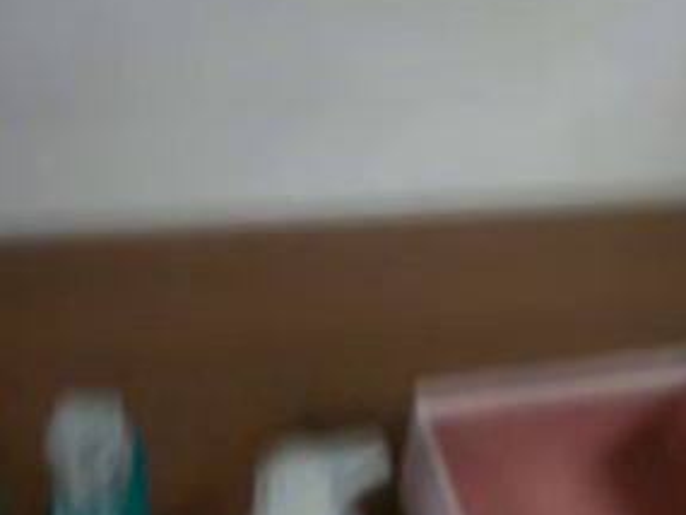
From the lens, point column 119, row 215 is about 71.1 centimetres away.
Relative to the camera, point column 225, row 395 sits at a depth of 57.4 centimetres.
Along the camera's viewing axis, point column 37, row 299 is 64.0 centimetres out.
